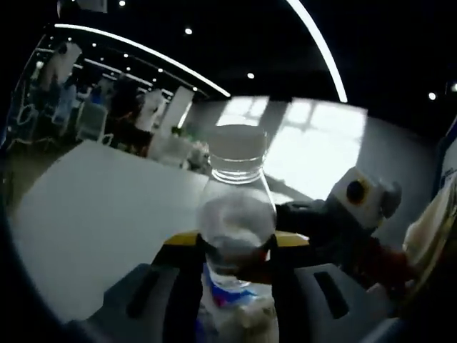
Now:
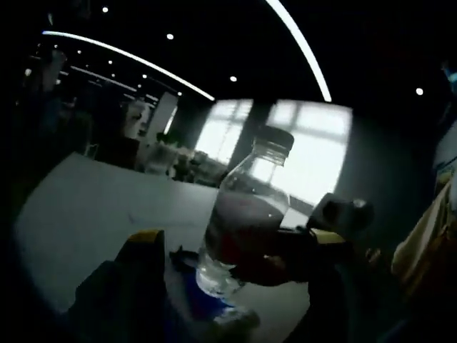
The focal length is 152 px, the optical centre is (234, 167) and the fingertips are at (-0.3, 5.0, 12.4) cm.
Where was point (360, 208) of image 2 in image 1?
[389, 191]
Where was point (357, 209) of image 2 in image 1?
[386, 191]
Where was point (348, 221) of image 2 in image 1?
[376, 201]
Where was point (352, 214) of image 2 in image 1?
[380, 195]
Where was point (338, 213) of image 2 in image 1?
[366, 193]
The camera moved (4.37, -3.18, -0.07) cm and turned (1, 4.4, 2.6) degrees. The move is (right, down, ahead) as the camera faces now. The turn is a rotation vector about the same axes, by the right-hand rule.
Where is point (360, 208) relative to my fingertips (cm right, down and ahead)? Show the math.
Match in image 1: (389, 191)
Lens distortion: too large to triangulate
Depth by eye ≈ 13.6 cm
Right of the camera ≈ 15.8 cm
Down from the camera ≈ 5.1 cm
From the fingertips = (right, down, depth) - fingertips = (15.8, 5.1, 13.6) - (-0.3, 5.0, 12.4) = (16.1, 0.1, 1.2) cm
Between the fingers? no
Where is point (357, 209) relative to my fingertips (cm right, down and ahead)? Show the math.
Match in image 1: (386, 191)
Lens distortion: too large to triangulate
Depth by eye ≈ 13.6 cm
Right of the camera ≈ 15.2 cm
Down from the camera ≈ 5.1 cm
From the fingertips = (right, down, depth) - fingertips = (15.2, 5.1, 13.6) - (-0.3, 5.0, 12.4) = (15.5, 0.1, 1.2) cm
Between the fingers? no
